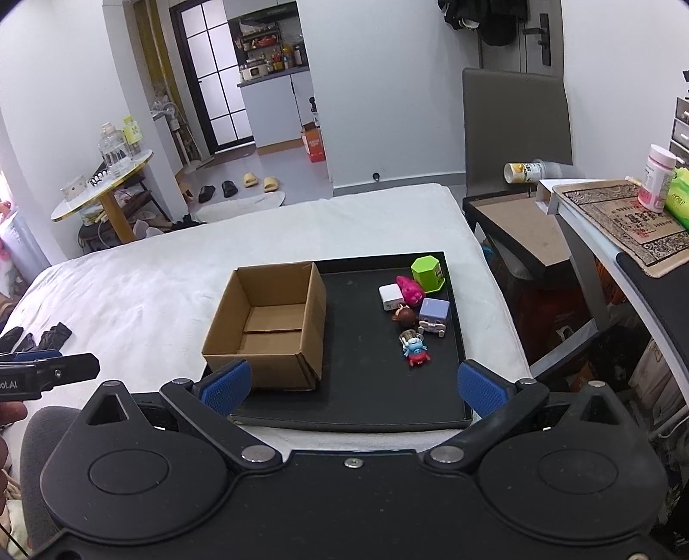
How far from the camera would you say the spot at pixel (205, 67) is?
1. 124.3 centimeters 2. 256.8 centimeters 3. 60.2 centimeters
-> 2
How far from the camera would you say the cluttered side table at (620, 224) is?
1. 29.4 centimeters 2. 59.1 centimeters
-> 1
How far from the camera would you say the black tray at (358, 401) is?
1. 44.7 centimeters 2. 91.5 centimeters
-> 1
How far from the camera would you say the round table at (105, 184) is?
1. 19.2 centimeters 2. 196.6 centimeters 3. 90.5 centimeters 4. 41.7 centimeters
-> 3
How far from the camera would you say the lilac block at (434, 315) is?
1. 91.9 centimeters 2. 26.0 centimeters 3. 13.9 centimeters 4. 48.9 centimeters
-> 4
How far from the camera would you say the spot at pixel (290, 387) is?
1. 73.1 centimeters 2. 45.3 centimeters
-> 2
